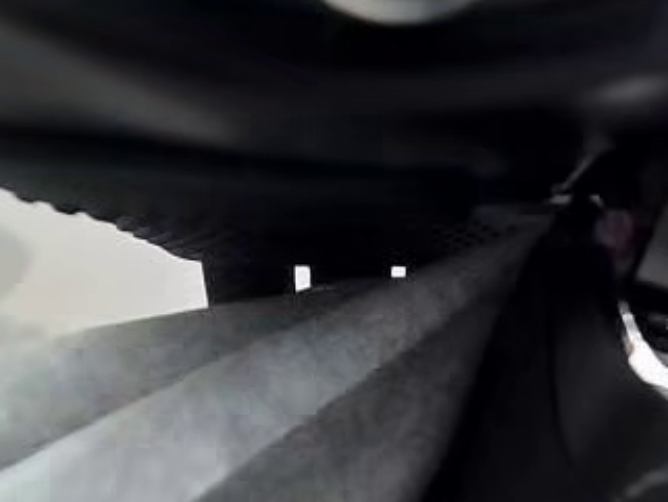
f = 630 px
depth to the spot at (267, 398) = 73 millimetres
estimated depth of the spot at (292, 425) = 72 millimetres
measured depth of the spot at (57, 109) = 63 millimetres
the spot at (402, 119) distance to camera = 63 millimetres
